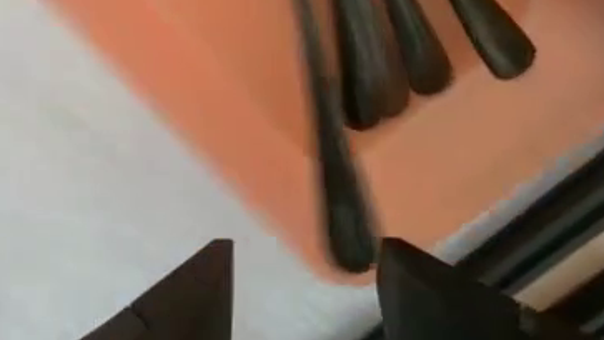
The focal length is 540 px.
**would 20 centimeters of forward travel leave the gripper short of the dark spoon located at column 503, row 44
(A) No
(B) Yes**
(A) No

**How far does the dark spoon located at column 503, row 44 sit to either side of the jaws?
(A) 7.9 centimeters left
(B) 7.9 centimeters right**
(B) 7.9 centimeters right

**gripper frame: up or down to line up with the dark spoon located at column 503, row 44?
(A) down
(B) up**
(B) up

